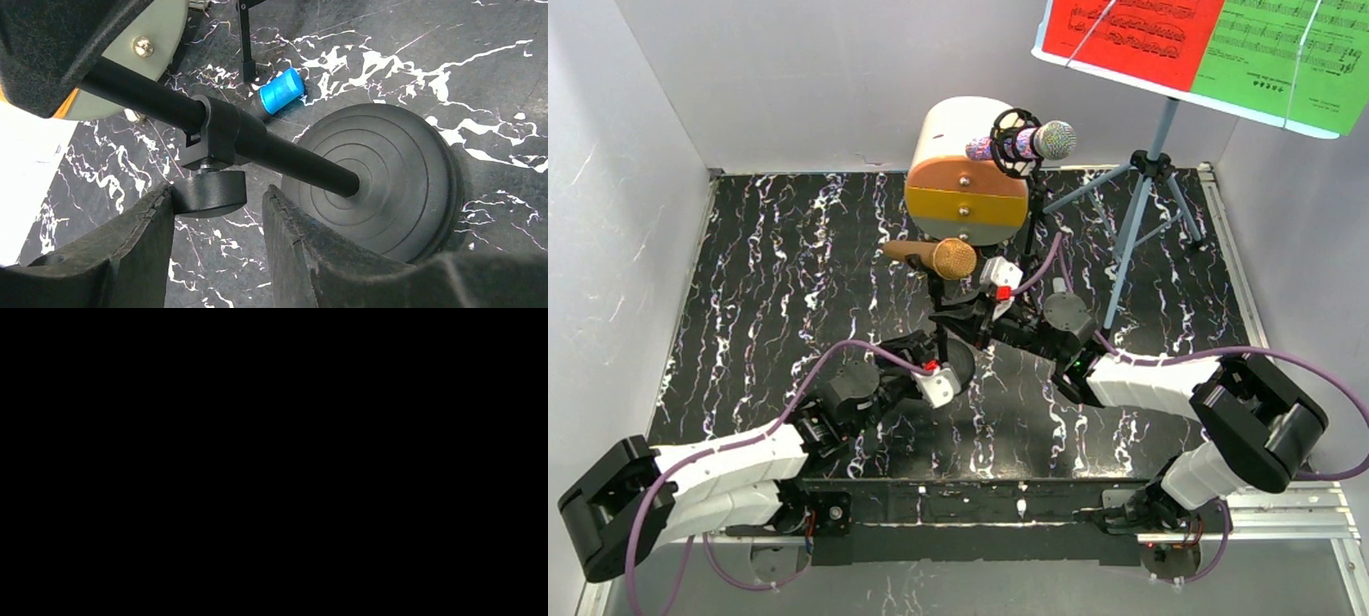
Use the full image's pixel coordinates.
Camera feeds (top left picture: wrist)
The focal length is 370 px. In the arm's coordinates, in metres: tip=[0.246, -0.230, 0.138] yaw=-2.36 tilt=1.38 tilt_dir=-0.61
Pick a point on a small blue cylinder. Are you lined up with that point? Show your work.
Small blue cylinder: pixel (281, 90)
Spot straight below the gripper: (217, 189)
Gap right in the image ≈ -0.036 m, after correcting for the viewing angle (in raw pixels, the point is right of the landing spot)
Gap up in the image ≈ 0.116 m
Image right, in the arm's axes = (cos(yaw), sin(yaw)) = (cos(-2.36), sin(-2.36)) = (-0.710, -0.704)
Image up, in the arm's axes = (-sin(yaw), cos(yaw)) = (0.704, -0.710)
Move = gap right × image right + gap up × image up = -0.036 × (-0.710, -0.704) + 0.116 × (0.704, -0.710) = (0.107, -0.057) m
Goal = tip + move = (0.246, -0.230) + (0.107, -0.057) = (0.353, -0.287) m
Distance to move = √(0.107² + (-0.057)²) = 0.121 m
Lined up (within 0.02 m)? 0.121 ≥ 0.02, so no
